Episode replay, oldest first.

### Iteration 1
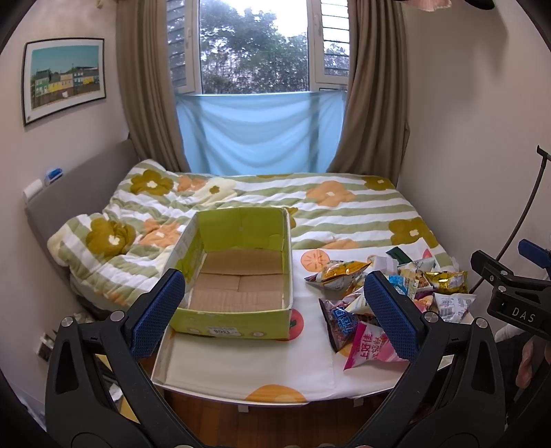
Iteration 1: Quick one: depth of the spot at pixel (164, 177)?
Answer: About 1.29m

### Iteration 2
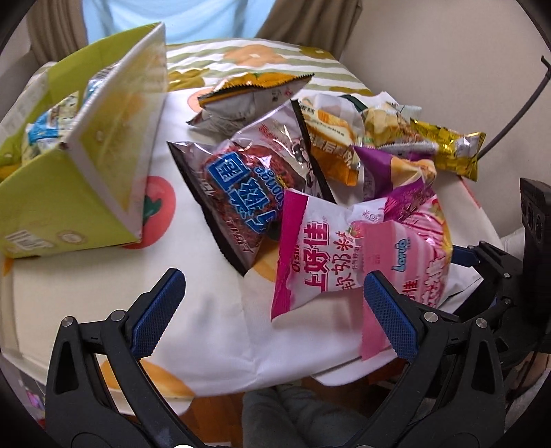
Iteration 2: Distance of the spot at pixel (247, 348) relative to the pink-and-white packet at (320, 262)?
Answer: About 0.09m

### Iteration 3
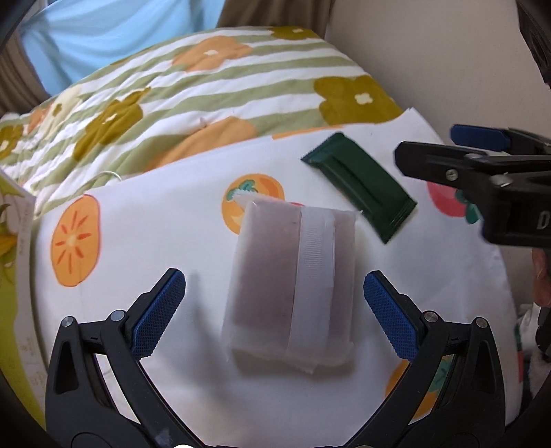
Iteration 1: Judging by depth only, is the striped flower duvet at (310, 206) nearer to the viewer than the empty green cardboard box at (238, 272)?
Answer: No

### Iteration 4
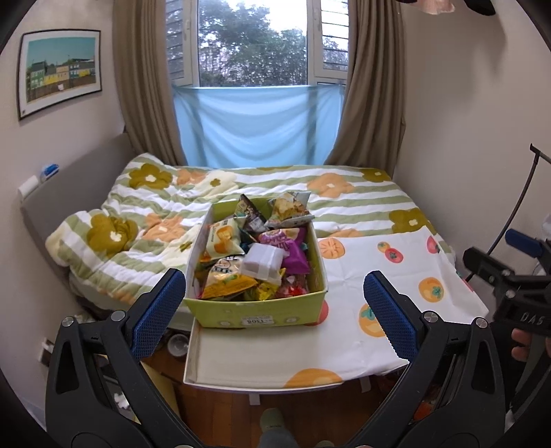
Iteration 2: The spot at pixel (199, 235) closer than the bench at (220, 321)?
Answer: No
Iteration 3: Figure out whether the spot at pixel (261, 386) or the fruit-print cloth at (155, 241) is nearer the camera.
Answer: The spot at pixel (261, 386)
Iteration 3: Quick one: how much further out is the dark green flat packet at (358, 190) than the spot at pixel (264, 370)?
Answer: About 0.04m
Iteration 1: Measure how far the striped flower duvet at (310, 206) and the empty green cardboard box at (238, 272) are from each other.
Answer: About 0.69m
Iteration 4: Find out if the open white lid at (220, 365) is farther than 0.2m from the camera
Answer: Yes
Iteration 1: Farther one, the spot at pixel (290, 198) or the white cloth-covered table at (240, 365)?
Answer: The spot at pixel (290, 198)
